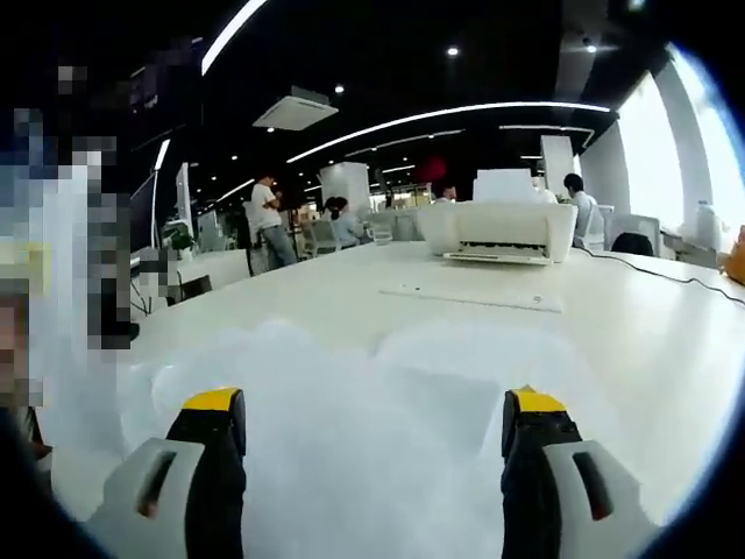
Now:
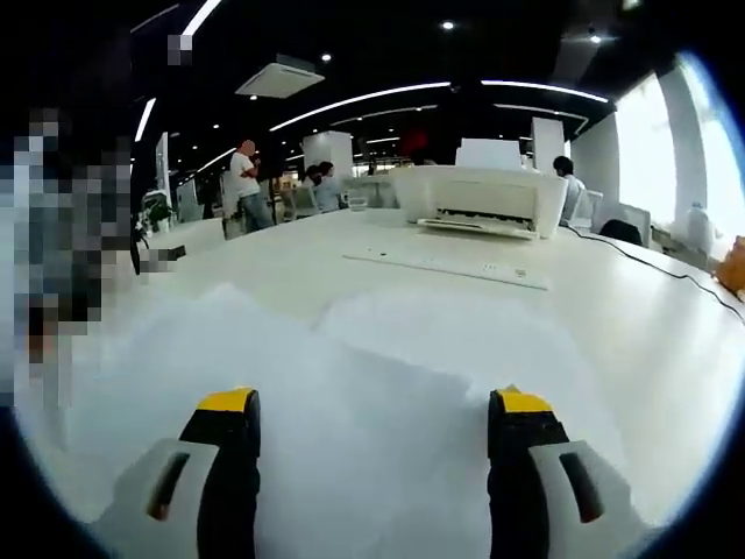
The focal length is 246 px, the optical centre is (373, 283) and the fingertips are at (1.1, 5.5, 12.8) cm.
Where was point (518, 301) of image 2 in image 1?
[537, 324]
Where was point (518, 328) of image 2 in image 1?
[537, 346]
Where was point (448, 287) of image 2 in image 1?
[477, 315]
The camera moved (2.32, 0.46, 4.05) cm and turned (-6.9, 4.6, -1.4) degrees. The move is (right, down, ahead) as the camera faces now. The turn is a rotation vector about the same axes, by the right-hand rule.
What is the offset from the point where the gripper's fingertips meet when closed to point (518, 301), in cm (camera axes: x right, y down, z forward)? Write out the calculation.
Same point in image 1: (537, 324)
Lens distortion: too large to triangulate
Estimated depth ≈ 21.6 cm
Right of the camera ≈ 14.7 cm
Down from the camera ≈ 1.8 cm
From the fingertips = (right, down, depth) - fingertips = (14.7, 1.8, 21.6) - (1.1, 5.5, 12.8) = (13.6, -3.7, 8.8) cm
Between the fingers? no
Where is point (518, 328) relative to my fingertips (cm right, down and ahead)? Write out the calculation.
Same point in image 1: (537, 346)
Lens distortion: too large to triangulate
Estimated depth ≈ 17.2 cm
Right of the camera ≈ 11.8 cm
Down from the camera ≈ 3.7 cm
From the fingertips = (right, down, depth) - fingertips = (11.8, 3.7, 17.2) - (1.1, 5.5, 12.8) = (10.7, -1.8, 4.4) cm
Between the fingers? no
